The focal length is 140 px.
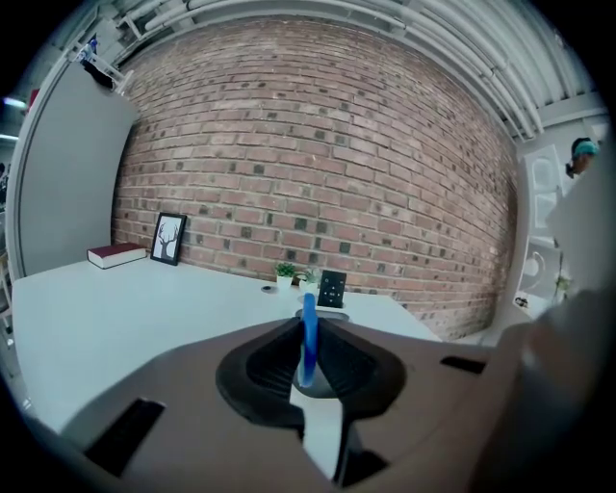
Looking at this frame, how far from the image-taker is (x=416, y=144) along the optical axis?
505 millimetres

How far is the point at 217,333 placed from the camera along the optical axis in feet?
0.76

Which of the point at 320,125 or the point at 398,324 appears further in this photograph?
the point at 320,125

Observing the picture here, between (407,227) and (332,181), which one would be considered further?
(407,227)

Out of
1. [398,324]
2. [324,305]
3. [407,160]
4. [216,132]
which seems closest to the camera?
[324,305]

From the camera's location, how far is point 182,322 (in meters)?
0.23

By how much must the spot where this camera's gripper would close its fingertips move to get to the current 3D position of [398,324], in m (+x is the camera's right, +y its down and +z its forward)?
(0.260, 0.175, 0.248)

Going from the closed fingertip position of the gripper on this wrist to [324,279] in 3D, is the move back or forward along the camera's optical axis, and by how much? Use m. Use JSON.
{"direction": "forward", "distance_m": 0.128}

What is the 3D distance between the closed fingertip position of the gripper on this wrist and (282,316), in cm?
26.4

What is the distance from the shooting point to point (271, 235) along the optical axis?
1.705 feet

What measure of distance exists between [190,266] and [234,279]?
0.22 meters

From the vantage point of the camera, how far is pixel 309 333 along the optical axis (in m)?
0.09

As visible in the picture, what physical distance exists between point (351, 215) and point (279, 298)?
0.39 m

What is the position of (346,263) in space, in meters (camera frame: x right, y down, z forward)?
(0.148, 0.065, 0.555)

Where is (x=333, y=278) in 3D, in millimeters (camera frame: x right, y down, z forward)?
(43, 54, 239)

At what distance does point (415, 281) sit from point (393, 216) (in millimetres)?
341

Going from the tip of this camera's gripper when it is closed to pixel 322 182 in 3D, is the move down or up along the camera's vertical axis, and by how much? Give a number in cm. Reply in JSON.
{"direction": "up", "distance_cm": 29.0}

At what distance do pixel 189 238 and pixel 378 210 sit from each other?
77.4cm

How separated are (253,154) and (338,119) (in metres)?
0.37

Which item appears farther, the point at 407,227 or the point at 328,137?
the point at 407,227

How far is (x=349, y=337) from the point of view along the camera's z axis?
2.70 inches

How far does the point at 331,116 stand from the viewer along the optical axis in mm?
469

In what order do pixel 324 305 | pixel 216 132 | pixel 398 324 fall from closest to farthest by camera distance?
pixel 324 305, pixel 398 324, pixel 216 132

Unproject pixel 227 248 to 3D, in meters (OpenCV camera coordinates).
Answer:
(-0.307, 0.009, 0.514)

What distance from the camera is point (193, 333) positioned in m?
0.21

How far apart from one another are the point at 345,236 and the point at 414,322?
14.90 inches

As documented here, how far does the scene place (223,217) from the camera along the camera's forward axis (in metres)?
0.50
